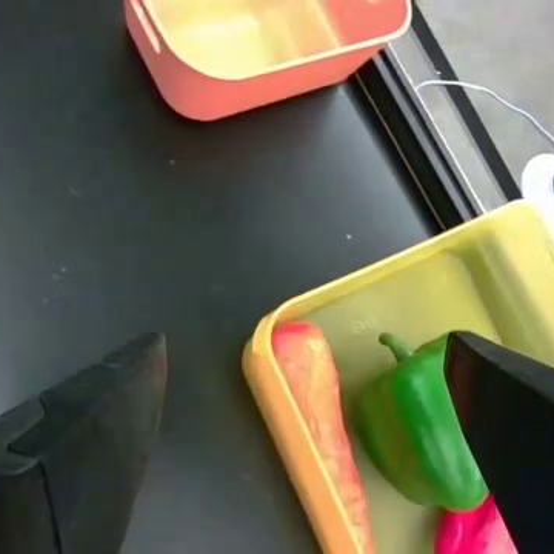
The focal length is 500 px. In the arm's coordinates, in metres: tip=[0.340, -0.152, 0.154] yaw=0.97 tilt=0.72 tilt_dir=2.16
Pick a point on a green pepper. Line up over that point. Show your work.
Green pepper: pixel (416, 423)
Spot straight below the gripper: (195, 399)
Gap right in the image ~ 0.091 m
Gap up in the image ~ -0.012 m
Image right, in the arm's axes = (cos(yaw), sin(yaw)) = (cos(0.97), sin(0.97)) = (0.565, 0.825)
Image up, in the arm's axes = (-sin(yaw), cos(yaw)) = (-0.825, 0.565)
Move = gap right * image right + gap up * image up = 0.091 * (0.565, 0.825) + (-0.012) * (-0.825, 0.565) = (0.061, 0.068) m
New position = tip + move = (0.340, -0.152) + (0.061, 0.068) = (0.401, -0.084) m
Distance to move = sqrt(0.061**2 + 0.068**2) = 0.091 m
Lined up before the move (within 0.02 m)? 0.091 >= 0.02, so no
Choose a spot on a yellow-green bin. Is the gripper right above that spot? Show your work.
Yellow-green bin: pixel (505, 254)
Spot straight below the gripper: (195, 399)
Gap right in the image ~ 0.180 m
Gap up in the image ~ 0.088 m
Image right, in the arm's axes = (cos(yaw), sin(yaw)) = (cos(0.97), sin(0.97)) = (0.565, 0.825)
Image up, in the arm's axes = (-sin(yaw), cos(yaw)) = (-0.825, 0.565)
Move = gap right * image right + gap up * image up = 0.180 * (0.565, 0.825) + 0.088 * (-0.825, 0.565) = (0.029, 0.198) m
New position = tip + move = (0.340, -0.152) + (0.029, 0.198) = (0.369, 0.046) m
Distance to move = sqrt(0.029**2 + 0.198**2) = 0.200 m
Lined up (within 0.02 m)? 0.200 >= 0.02, so no
